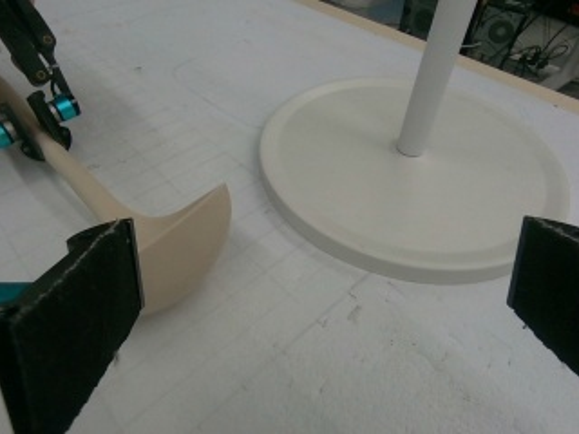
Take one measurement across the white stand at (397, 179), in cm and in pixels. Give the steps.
Actual span ≈ 19.3 cm
Edges: (261, 150), (565, 215)
Apparent span = √((565 − 261)² + (215 − 150)²) = 311 px
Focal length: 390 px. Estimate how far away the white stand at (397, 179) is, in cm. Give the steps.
Distance from the camera = focal length × actual span ÷ apparent span = 390 × 19.3 ÷ 311 = 24.2 cm
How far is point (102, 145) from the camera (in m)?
0.287
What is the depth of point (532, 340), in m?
0.189
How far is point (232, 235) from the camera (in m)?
0.230
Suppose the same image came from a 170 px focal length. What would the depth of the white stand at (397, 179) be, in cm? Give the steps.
Distance from the camera = focal length × actual span ÷ apparent span = 170 × 19.3 ÷ 311 = 10.5 cm
